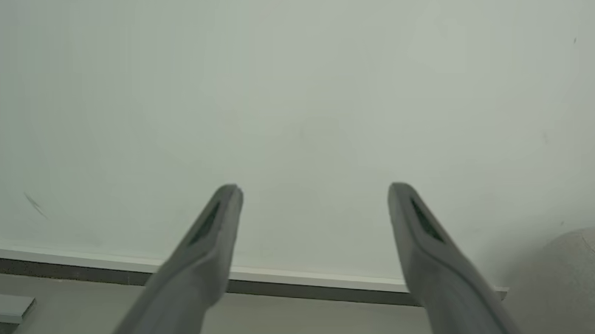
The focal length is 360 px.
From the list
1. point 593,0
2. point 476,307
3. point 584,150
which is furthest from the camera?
point 584,150

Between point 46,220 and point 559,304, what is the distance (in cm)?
89.4

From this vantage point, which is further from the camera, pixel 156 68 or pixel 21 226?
pixel 21 226

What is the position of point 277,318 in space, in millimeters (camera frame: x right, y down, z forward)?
(-40, 311, 736)

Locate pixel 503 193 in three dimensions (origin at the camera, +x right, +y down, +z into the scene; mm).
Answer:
(398, 52, 684)

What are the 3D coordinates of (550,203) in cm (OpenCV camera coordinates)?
(50.6, 7.4, 69.9)

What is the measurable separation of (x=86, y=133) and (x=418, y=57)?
0.557m

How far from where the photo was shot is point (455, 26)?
544 mm

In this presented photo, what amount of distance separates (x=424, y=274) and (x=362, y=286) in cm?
73.2

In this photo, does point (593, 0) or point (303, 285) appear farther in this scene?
point (303, 285)

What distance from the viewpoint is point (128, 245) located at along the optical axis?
2.330 feet

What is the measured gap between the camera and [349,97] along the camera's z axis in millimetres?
590

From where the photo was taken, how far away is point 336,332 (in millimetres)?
727

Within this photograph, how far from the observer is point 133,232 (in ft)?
2.288

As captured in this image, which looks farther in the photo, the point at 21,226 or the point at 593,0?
the point at 21,226

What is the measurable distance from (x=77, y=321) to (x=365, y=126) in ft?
2.076

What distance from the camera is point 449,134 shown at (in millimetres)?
625

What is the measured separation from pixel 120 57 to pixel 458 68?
0.531 m

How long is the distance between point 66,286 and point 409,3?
816 mm

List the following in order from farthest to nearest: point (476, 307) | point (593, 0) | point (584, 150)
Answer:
point (584, 150), point (593, 0), point (476, 307)

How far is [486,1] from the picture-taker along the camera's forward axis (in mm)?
529

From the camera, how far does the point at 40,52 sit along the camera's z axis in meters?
0.545

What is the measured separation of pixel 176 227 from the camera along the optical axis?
693 mm
